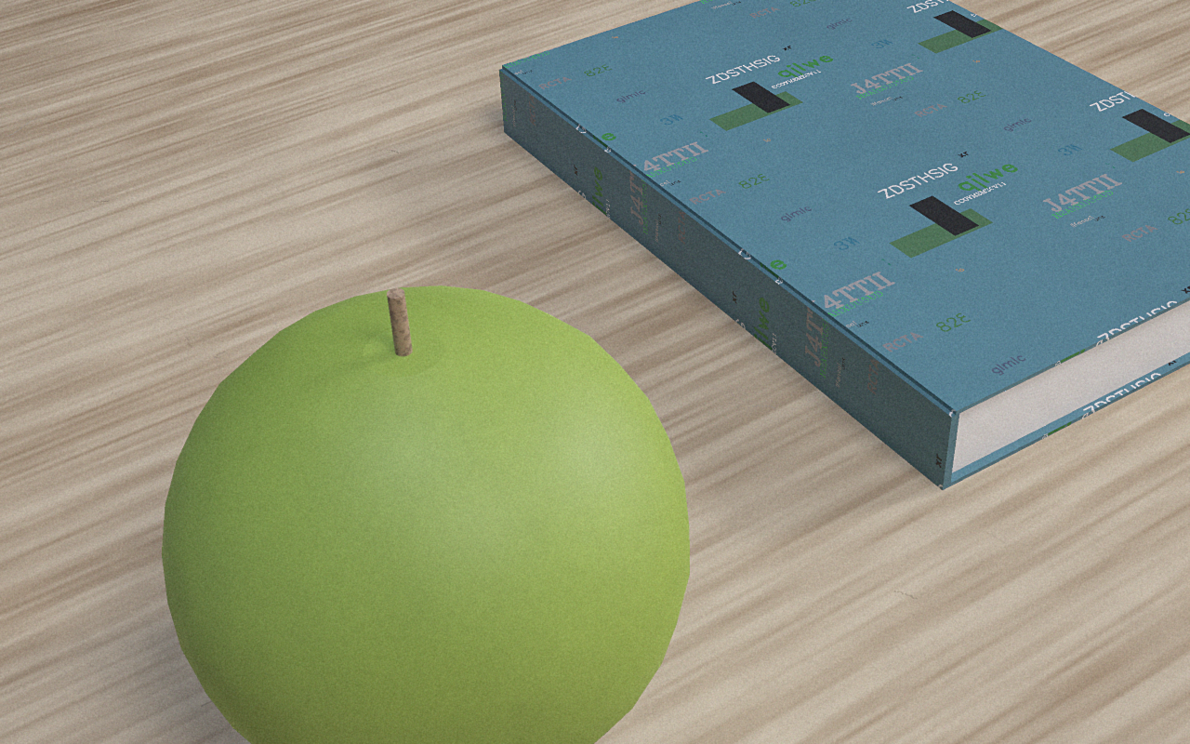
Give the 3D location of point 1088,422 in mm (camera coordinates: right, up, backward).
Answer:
(100, -10, -327)

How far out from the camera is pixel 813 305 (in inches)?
13.02

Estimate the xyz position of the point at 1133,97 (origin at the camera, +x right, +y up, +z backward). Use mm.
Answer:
(130, 66, -391)

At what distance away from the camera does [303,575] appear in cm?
21.6

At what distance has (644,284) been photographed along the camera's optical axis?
0.371 metres

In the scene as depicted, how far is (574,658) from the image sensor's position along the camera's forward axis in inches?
8.79

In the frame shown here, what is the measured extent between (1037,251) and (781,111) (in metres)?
0.080

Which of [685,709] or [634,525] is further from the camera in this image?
[685,709]

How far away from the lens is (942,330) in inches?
12.64

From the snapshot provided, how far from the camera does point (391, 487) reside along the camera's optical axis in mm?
216

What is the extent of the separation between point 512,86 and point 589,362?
188 millimetres

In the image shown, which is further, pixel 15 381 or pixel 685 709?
pixel 15 381

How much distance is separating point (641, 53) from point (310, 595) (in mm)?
237

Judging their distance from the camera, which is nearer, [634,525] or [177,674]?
[634,525]

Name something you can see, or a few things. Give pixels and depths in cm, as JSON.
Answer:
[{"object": "book", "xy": [888, 205], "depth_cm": 35.7}]

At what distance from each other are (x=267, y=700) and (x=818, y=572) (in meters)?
0.114

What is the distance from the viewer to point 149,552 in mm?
308

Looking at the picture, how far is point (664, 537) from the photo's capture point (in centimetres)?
23.5
